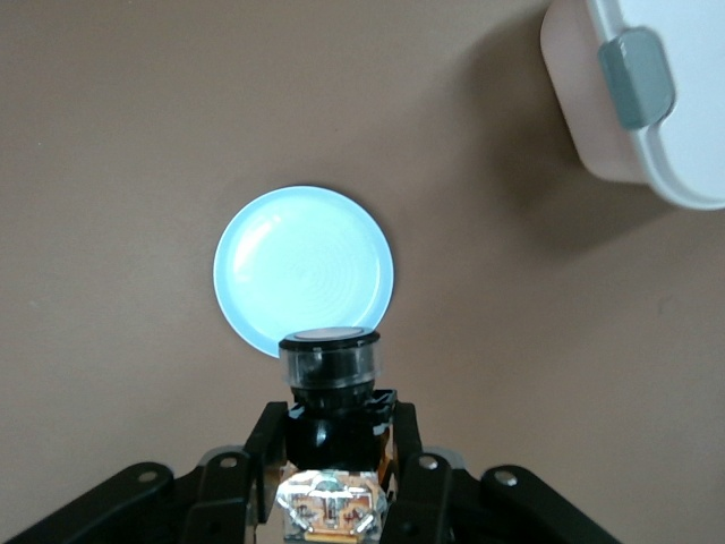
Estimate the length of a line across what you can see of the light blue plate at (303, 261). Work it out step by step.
True size ≈ 18.4 cm
Edge pixels: (215, 292), (385, 240)
Size in the image = √((385 − 215)² + (292 − 240)²) = 178 px
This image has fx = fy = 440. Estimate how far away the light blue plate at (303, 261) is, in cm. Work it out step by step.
Distance = focal length × true size ÷ size in the image = 440 × 18.4 ÷ 178 = 45.5 cm
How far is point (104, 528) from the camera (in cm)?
9.2
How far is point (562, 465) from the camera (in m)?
0.543
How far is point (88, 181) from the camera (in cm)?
43.9
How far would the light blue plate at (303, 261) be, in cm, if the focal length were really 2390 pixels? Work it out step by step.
Distance = focal length × true size ÷ size in the image = 2390 × 18.4 ÷ 178 = 247.1 cm
